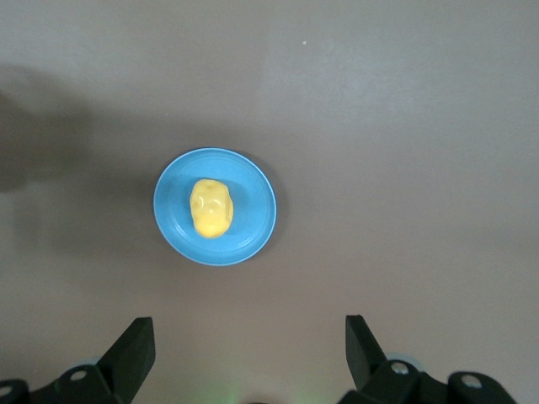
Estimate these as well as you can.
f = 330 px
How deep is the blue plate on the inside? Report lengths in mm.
15
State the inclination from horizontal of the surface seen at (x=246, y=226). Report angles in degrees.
6
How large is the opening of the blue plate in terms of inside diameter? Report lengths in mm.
187
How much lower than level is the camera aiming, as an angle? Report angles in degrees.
73
